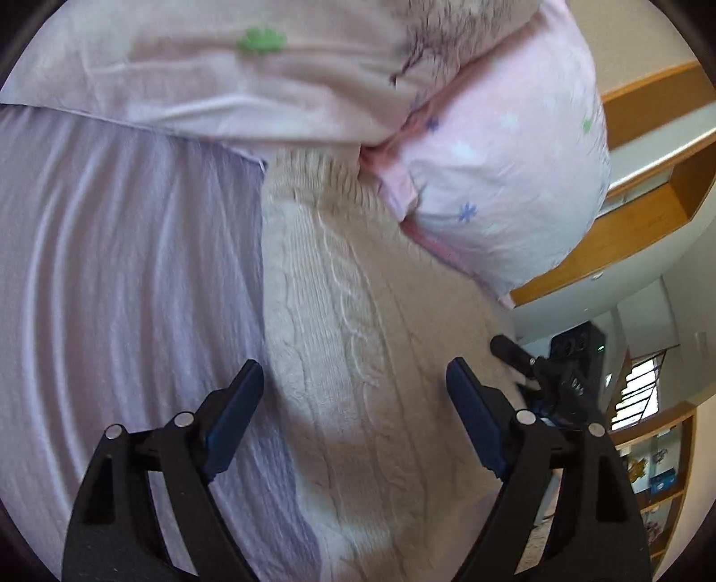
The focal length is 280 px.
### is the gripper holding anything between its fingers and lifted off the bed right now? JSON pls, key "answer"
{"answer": "no"}

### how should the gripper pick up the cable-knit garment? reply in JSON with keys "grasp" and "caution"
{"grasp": "pinch a fold of the knit fabric and lift slowly", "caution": "avoid snagging or stretching the knit, and don't grab the bedding underneath"}

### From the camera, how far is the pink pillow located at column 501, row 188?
223 mm, roughly.

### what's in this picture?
A two-fingered gripper is over a bed with a beige cable-knit sweater lying on a purple-grey sheet next to pale pink patterned pillows, with wooden shelves in the background.

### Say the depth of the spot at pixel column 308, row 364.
Roughly 111 mm from the viewpoint.

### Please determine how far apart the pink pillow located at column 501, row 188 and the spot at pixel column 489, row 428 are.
About 228 mm apart.

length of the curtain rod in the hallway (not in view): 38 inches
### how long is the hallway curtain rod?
38 inches

